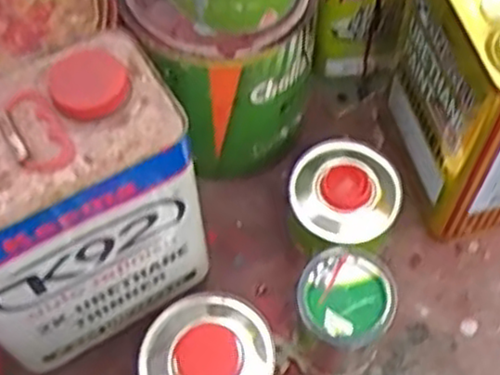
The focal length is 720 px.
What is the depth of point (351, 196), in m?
0.624
